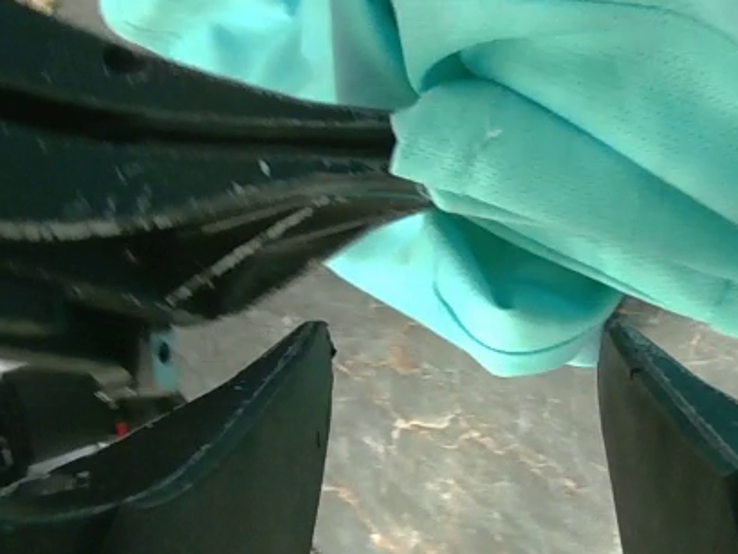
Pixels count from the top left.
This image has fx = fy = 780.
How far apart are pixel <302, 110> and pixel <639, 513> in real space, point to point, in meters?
Roughly 0.112m.
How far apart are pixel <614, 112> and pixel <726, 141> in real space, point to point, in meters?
Roughly 0.021m.
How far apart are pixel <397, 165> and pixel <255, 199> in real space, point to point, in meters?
Roughly 0.031m.
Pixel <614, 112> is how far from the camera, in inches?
Estimated at 5.6in.
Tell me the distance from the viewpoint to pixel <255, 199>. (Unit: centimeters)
17.2cm or so.
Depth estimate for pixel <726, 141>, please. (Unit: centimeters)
13.4cm or so.
